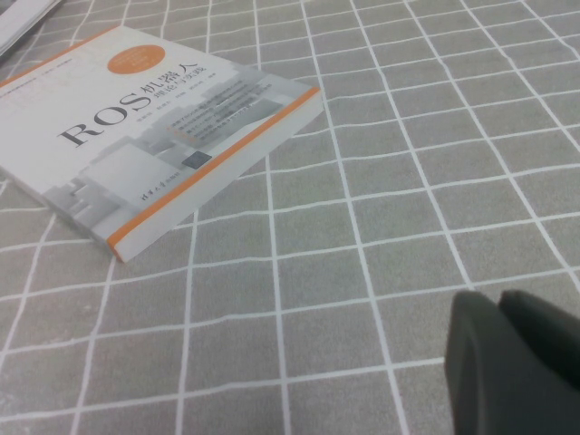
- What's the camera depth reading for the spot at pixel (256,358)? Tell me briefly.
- Roughly 250 millimeters from the viewpoint.
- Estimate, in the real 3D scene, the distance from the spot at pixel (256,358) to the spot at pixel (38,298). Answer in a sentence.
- They're about 133 millimeters apart.
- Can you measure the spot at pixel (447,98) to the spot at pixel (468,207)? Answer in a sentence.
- They're about 111 millimeters apart.
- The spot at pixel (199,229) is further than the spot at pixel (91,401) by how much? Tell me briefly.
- Close to 71 millimeters.
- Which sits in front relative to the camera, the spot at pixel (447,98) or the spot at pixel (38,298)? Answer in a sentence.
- The spot at pixel (38,298) is closer to the camera.
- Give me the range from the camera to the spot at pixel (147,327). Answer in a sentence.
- The depth is 274 millimeters.
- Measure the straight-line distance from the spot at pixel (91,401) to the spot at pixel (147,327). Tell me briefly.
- roughly 42 millimeters
